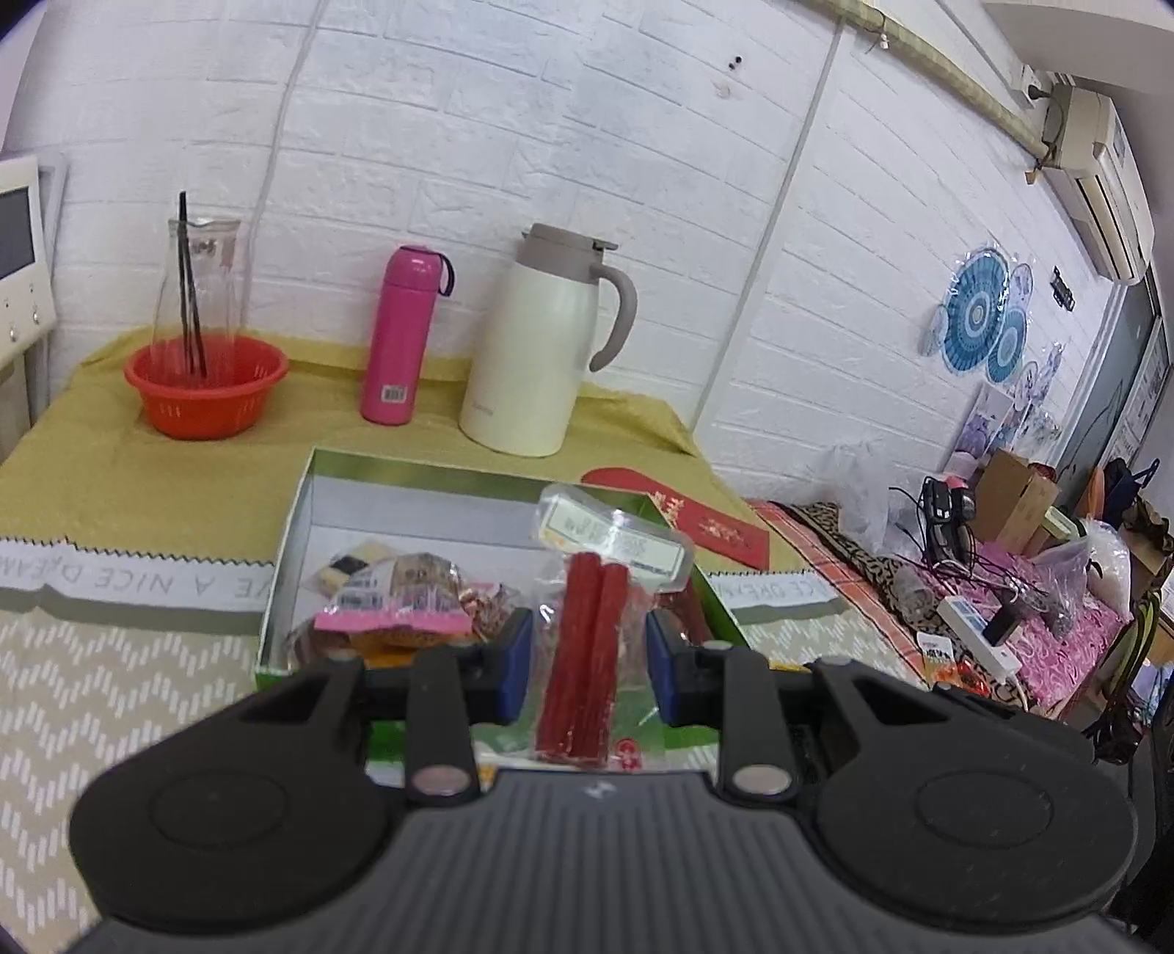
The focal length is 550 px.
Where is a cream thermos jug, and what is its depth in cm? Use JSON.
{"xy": [532, 356], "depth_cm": 57.5}
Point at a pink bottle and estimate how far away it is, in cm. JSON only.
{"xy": [413, 273], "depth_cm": 51.4}
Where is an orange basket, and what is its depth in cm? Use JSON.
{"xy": [181, 412], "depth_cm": 38.5}
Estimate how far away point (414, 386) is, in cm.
58.2
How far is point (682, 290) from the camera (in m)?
0.727
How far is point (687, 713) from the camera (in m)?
0.098
